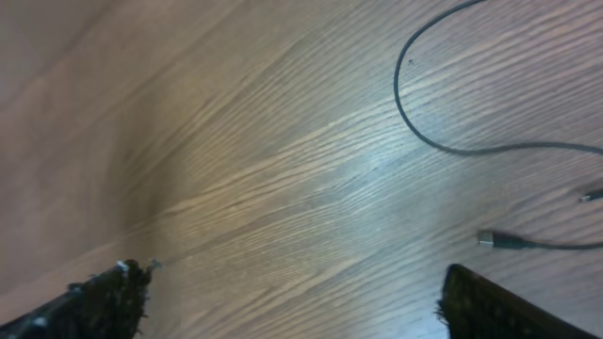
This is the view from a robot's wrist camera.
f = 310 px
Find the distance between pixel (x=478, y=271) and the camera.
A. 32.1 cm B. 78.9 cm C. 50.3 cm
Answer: A
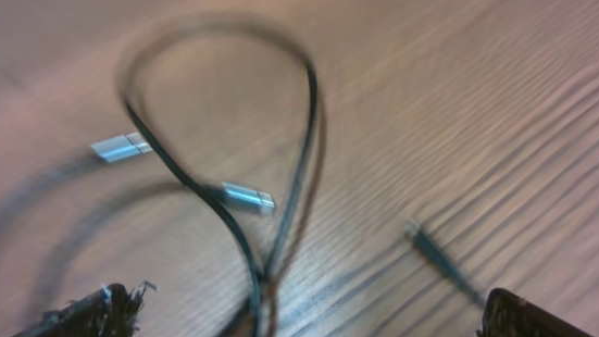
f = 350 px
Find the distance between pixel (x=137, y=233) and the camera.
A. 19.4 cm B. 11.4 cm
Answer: A
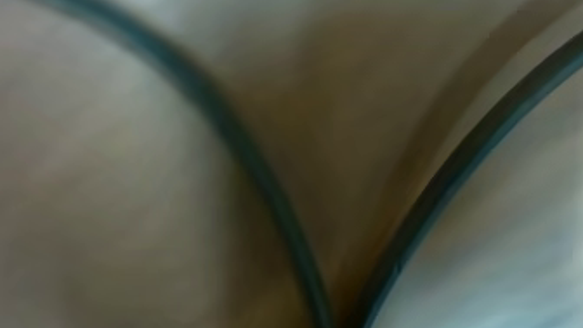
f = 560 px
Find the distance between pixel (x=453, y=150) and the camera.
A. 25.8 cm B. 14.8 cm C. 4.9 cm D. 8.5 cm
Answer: D
